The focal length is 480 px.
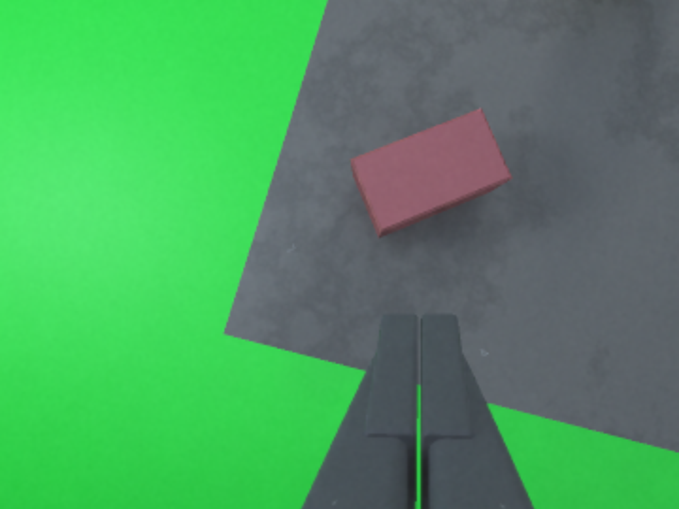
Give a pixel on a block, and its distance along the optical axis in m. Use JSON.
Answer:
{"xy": [429, 172], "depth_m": 0.217}

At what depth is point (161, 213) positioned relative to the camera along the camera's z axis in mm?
273

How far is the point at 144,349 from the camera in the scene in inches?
10.70

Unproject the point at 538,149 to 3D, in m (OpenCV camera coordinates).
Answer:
(0.117, -0.062, 0.258)

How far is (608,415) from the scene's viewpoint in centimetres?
25.2

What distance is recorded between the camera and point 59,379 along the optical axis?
275 mm

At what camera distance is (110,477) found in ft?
0.89

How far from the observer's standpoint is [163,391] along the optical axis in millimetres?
271

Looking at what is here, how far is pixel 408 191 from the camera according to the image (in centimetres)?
21.7

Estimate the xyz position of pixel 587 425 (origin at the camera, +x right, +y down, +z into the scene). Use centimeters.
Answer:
(13.9, 9.3, 25.3)

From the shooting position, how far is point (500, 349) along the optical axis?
0.26m
